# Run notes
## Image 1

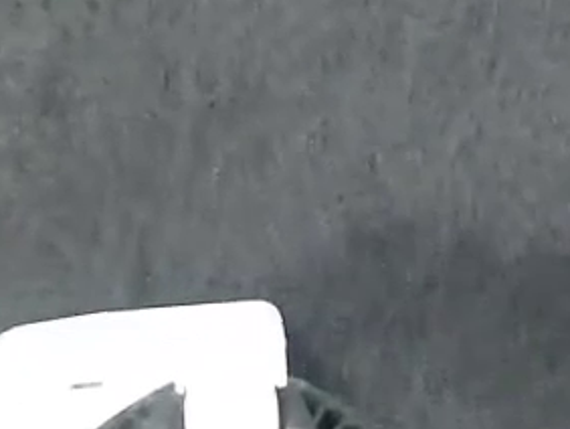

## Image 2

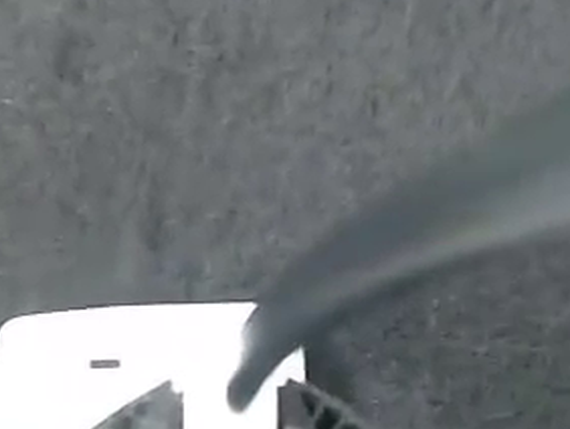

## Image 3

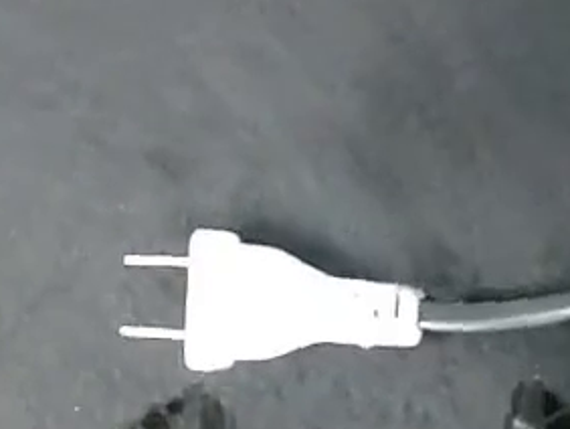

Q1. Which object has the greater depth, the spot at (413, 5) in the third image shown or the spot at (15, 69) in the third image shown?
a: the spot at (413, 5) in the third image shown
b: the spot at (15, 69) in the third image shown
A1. b

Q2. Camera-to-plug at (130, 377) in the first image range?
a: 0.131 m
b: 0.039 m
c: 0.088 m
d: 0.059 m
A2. a

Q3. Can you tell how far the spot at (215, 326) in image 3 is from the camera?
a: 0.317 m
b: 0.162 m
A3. b

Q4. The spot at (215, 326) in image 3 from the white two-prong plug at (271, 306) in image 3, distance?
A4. 0.012 m

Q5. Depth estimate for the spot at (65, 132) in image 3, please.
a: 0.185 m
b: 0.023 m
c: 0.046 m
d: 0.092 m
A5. a

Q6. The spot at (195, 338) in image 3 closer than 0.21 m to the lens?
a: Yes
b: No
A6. a

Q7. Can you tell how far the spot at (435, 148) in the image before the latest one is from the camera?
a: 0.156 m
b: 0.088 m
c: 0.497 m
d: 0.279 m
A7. a

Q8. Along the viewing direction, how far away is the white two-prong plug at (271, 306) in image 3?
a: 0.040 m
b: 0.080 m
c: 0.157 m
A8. c

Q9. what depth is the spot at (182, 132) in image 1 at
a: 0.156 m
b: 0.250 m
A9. a

